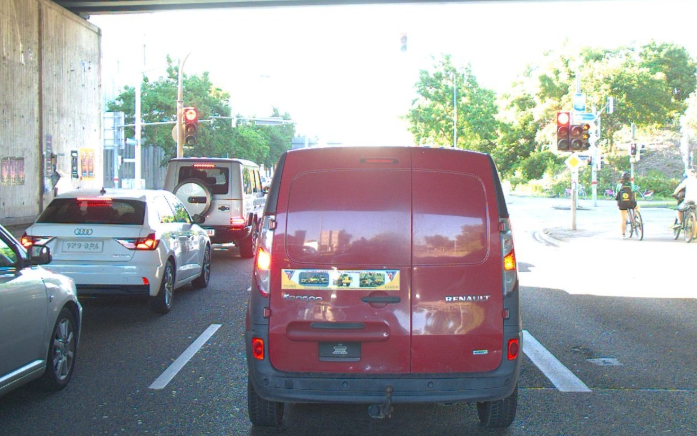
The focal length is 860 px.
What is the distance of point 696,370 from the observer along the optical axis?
7237mm

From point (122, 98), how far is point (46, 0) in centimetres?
5988

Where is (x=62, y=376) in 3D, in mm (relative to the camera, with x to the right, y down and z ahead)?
(-2102, 1115, 6441)

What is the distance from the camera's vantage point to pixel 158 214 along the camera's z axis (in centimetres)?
1042

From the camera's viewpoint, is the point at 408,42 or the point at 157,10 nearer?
the point at 157,10

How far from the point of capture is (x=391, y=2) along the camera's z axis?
18776mm

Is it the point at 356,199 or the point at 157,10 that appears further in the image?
the point at 157,10

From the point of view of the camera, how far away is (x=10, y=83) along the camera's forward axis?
15104mm

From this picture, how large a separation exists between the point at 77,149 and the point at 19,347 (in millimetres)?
13770

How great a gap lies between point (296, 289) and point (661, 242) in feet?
53.6

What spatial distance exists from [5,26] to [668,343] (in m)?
11.9

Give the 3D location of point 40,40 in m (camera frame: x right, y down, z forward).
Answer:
(-5.90, -3.24, 16.61)

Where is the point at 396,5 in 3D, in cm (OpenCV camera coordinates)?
(107, -448, 1875)

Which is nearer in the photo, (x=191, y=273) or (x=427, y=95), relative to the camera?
(x=191, y=273)

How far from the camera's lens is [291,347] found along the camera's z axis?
511cm

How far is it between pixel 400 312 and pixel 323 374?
0.58 metres

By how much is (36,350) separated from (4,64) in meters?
10.3

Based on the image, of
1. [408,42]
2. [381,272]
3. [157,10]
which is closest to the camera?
[381,272]

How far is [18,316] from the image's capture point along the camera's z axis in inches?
218

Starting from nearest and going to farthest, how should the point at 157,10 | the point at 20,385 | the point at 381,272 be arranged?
1. the point at 381,272
2. the point at 20,385
3. the point at 157,10

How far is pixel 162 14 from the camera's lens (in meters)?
19.8

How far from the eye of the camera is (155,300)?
1003cm

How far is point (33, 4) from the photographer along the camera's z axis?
1615 centimetres
